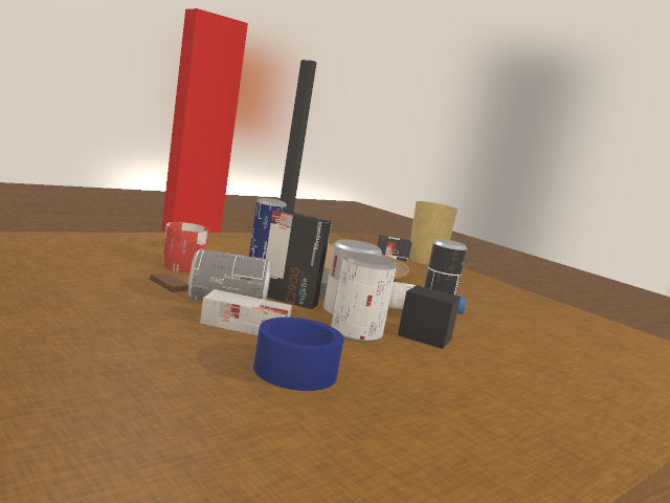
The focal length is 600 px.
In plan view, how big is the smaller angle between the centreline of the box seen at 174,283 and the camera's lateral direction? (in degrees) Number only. 44
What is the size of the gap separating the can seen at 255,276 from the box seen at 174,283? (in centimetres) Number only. 1.2
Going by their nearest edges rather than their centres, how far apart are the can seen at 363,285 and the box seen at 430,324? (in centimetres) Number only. 2.7
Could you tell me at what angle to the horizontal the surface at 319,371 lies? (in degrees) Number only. 90
